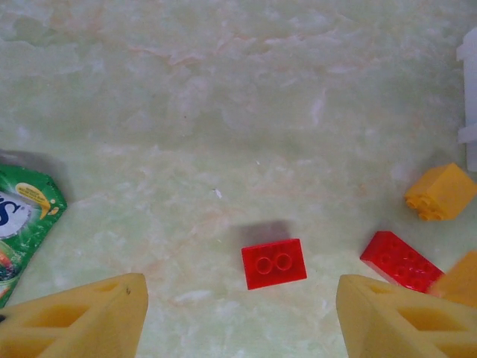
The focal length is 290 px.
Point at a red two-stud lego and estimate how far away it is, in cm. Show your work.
Pixel: (273, 262)
Endpoints: (244, 269), (303, 257)
Size in the image = √((303 - 244)² + (269 - 257)²) = 60 px
True size ≈ 4.8 cm
Depth = focal length · true size / size in the image = 290 · 4.8 / 60 = 23.2 cm
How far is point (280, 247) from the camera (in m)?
0.233
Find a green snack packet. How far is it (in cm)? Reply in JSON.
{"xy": [21, 216], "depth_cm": 22.4}
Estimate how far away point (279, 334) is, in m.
0.242
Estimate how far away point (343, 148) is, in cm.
27.6
